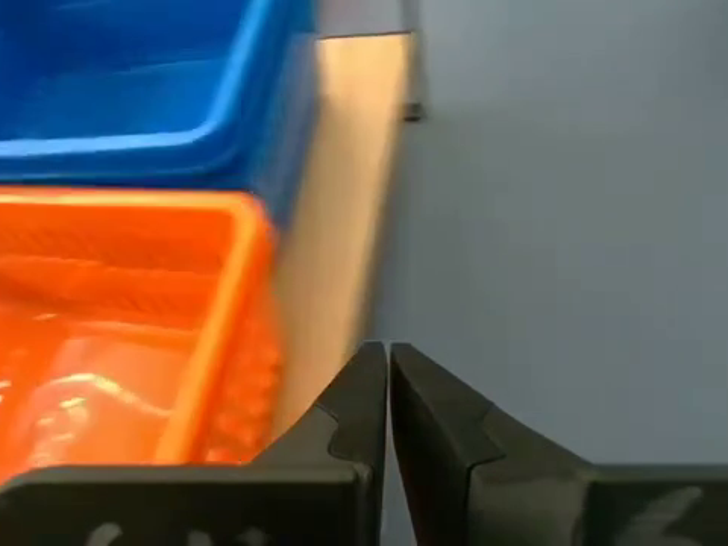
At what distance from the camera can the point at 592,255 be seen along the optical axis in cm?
19.8

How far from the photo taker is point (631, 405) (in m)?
0.169

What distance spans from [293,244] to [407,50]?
10.5 centimetres

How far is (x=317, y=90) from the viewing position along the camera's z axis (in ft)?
0.650

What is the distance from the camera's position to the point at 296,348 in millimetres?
156

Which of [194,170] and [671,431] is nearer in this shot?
[194,170]

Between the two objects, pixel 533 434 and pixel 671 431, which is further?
pixel 671 431

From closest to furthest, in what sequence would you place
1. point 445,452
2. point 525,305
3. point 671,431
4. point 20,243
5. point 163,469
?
1. point 163,469
2. point 445,452
3. point 20,243
4. point 671,431
5. point 525,305

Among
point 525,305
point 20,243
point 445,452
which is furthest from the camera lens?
point 525,305

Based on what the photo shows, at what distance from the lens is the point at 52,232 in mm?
123

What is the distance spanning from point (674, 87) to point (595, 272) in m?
0.107

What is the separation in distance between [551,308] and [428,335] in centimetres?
4.8

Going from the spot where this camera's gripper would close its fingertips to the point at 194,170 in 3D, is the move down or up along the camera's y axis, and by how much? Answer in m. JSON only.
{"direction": "up", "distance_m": 0.043}

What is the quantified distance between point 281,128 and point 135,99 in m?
0.100

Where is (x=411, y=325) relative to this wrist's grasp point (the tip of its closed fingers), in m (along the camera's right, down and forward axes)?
(0.014, 0.001, 0.087)

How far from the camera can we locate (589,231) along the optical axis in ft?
0.669

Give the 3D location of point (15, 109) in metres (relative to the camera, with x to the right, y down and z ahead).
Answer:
(-0.151, -0.071, 0.205)

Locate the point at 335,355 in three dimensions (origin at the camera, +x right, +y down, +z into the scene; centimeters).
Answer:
(-0.9, 2.6, 15.2)

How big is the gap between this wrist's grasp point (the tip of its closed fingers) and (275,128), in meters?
0.074

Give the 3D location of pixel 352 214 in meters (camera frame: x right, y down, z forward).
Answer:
(-0.004, -0.021, 0.178)

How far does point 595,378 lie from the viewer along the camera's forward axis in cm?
17.6

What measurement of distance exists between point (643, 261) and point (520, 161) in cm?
6.8

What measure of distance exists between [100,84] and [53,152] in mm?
129

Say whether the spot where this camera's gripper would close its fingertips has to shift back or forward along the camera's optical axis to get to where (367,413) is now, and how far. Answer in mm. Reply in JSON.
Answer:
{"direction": "back", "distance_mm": 38}

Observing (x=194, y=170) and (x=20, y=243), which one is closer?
(x=194, y=170)

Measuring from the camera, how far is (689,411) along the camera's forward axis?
0.544ft

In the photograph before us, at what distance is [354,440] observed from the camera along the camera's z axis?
2.49 inches
